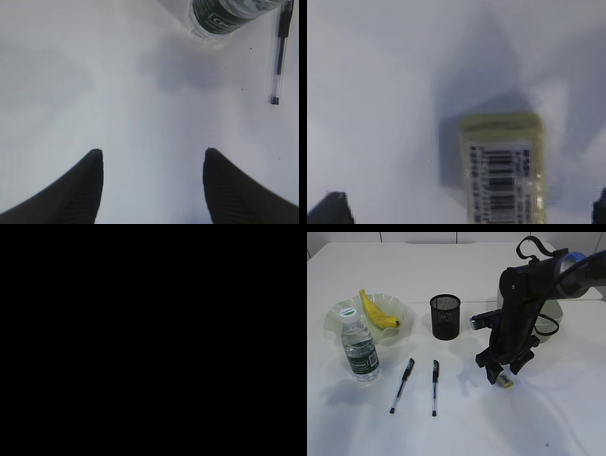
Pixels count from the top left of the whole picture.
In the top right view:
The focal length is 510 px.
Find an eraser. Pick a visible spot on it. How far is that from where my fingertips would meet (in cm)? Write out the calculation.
Where the fingertips would meet: at (469, 205), depth ≈ 12.1 cm
Eraser: at (502, 172), depth ≈ 13.6 cm
Forward = object depth − fingertip depth = 13.6 − 12.1 = 1.5 cm
Right of the fingertips ≈ 0.9 cm
Down from the fingertips ≈ -0.6 cm
Distance = √(forward² + right² + down²) = √(1.5² + 0.9² + (-0.6)²) = 1.8 cm
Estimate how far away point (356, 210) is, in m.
0.15
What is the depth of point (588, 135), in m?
0.15
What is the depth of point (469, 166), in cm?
13.6
